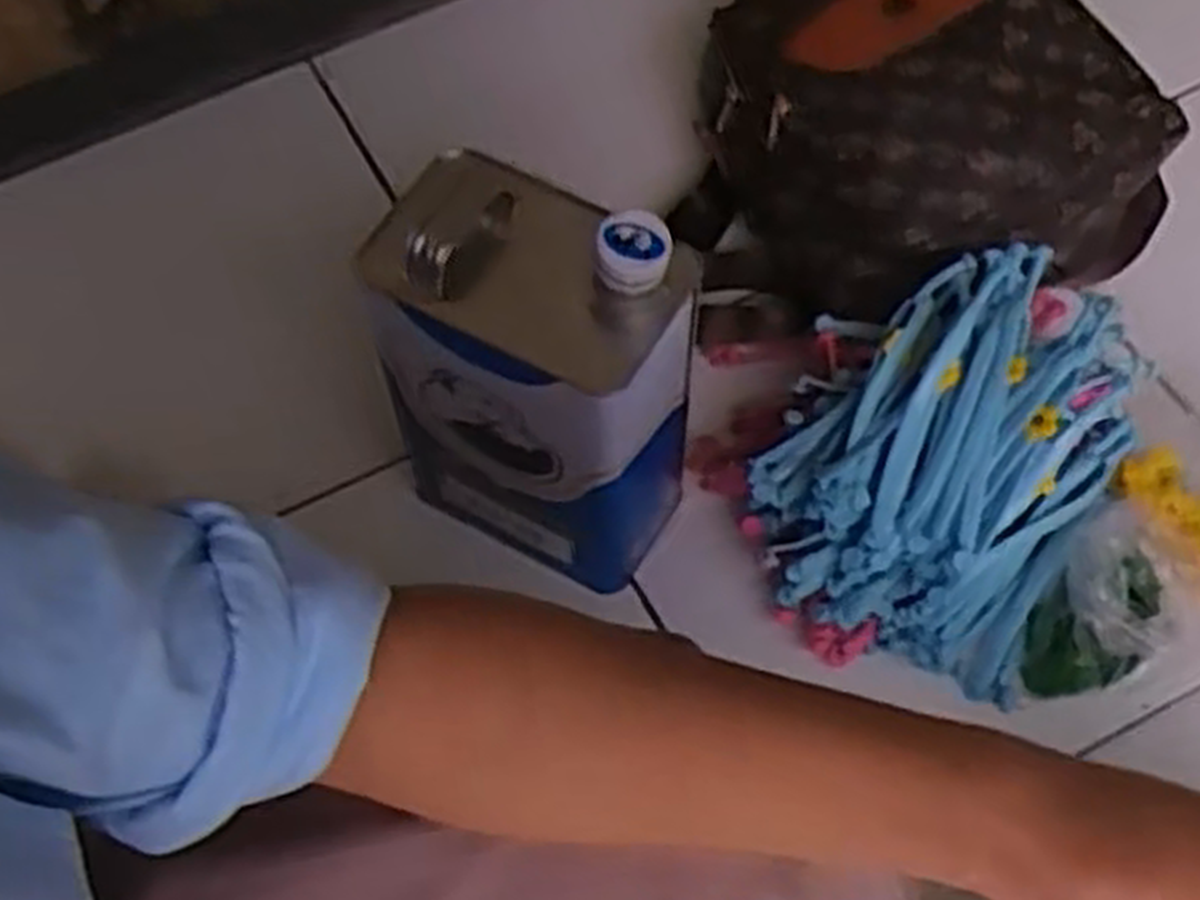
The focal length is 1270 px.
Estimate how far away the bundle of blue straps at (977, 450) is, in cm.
79.2
